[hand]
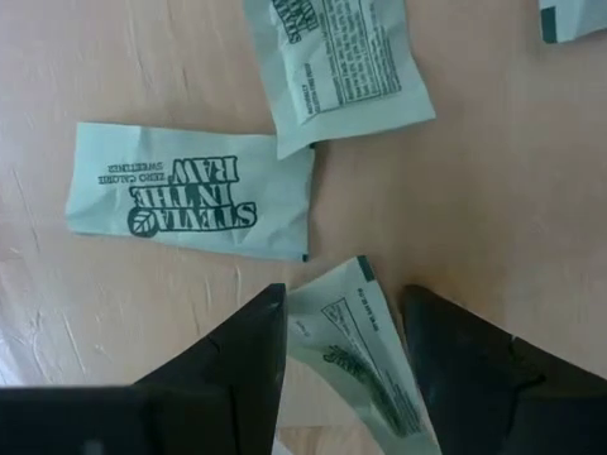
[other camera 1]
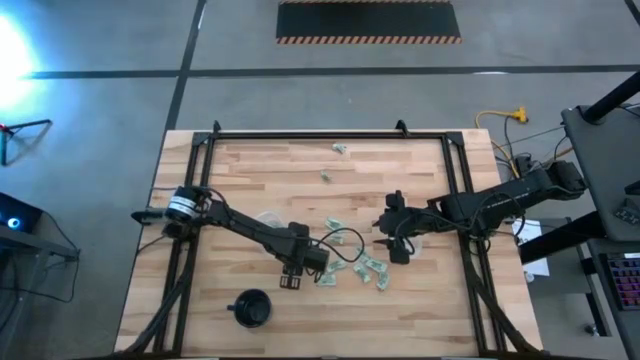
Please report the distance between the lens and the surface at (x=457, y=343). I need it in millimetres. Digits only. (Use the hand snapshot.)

75

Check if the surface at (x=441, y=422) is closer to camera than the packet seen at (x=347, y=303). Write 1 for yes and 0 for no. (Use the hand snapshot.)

1

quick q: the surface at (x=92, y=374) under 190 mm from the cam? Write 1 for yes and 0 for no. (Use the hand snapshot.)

1

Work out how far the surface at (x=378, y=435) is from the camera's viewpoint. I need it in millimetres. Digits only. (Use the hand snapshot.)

119

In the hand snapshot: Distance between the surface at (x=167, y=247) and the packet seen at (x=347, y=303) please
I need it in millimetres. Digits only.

50

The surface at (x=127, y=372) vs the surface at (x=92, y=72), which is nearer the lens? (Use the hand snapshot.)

surface at (x=92, y=72)

